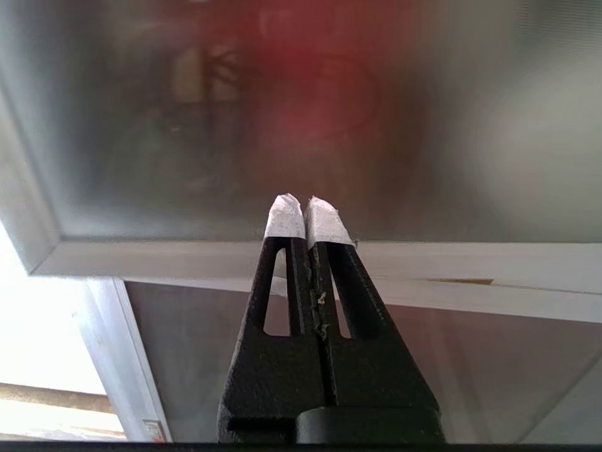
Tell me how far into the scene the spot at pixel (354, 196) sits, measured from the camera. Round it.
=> 11 in.
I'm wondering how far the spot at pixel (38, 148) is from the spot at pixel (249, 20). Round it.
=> 6 in.
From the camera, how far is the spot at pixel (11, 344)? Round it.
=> 33 in.
